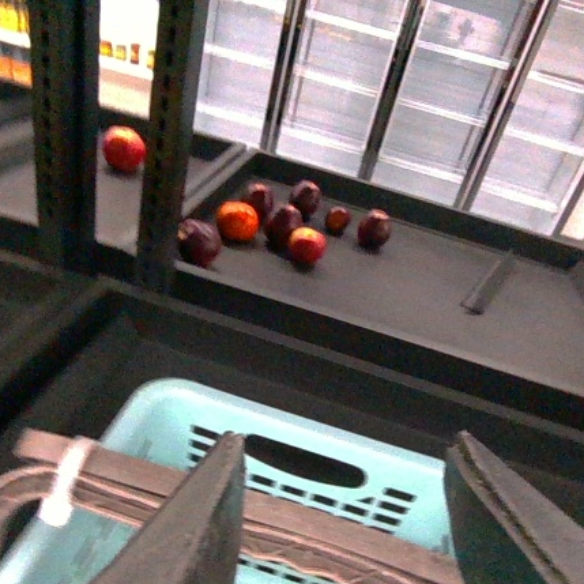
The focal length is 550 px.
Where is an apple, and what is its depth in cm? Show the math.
Pixel: (306, 244)
Edge pixels: (289, 245), (326, 245)
Span in pixels = 326 - 289 = 37 px
Physical span ≈ 7.6 cm
Depth = focal length * physical span / span in pixels = 550 * 7.6 / 37 = 113.0 cm
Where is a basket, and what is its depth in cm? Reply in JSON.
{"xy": [383, 486], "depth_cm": 44.8}
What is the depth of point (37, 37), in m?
0.635
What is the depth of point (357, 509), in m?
0.468
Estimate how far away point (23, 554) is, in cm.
28.7
